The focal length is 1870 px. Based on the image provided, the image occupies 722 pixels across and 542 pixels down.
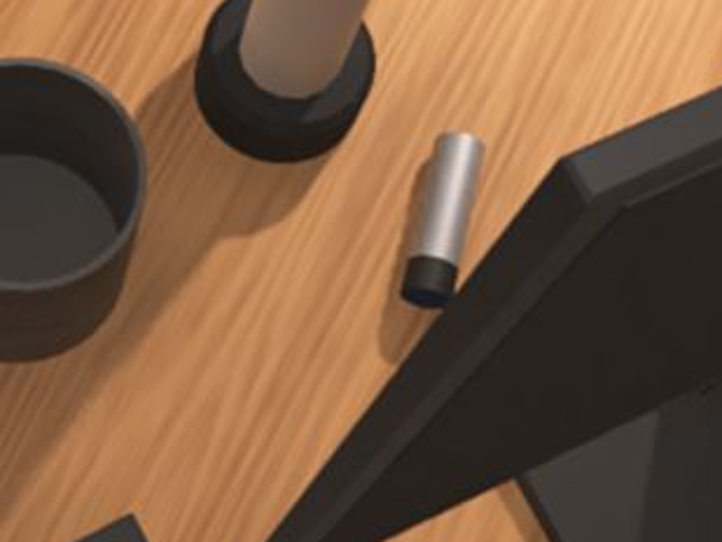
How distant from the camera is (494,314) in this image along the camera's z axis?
300mm

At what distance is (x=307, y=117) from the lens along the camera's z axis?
2.420 ft

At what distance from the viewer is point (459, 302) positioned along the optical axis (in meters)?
0.31

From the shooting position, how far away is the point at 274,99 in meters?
0.74

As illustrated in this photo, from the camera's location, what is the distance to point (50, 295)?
0.65m
